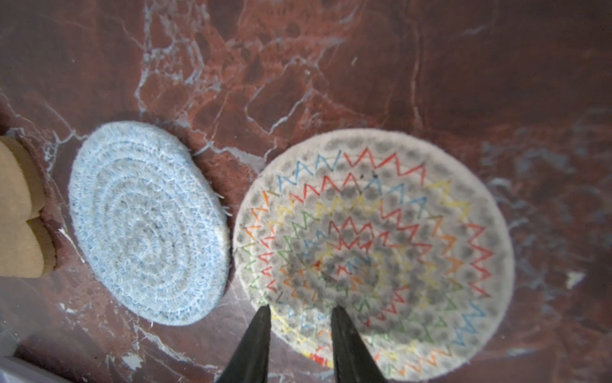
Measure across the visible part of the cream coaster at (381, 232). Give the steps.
Actual size ~ 10.5 cm
Opposite edges: (236, 223), (513, 279)
Size in the image = sqrt((513 - 236)**2 + (279 - 223)**2) = 283 px
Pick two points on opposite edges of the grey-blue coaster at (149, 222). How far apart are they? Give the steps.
Actual size ~ 10.6 cm
Opposite edges: (91, 134), (206, 315)
Size in the image = sqrt((206 - 91)**2 + (315 - 134)**2) = 214 px
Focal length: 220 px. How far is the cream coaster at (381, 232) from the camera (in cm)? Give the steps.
Distance = focal length * actual size / size in the image = 220 * 10.5 / 283 = 8.2 cm
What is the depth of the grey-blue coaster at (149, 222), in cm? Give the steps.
Distance = focal length * actual size / size in the image = 220 * 10.6 / 214 = 10.9 cm
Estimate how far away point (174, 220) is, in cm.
10.9
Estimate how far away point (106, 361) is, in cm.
17.2
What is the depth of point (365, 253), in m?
0.085
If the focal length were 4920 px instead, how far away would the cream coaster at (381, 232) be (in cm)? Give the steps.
Distance = focal length * actual size / size in the image = 4920 * 10.5 / 283 = 182.5 cm
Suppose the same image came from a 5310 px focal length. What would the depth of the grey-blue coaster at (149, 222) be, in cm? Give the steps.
Distance = focal length * actual size / size in the image = 5310 * 10.6 / 214 = 263.0 cm
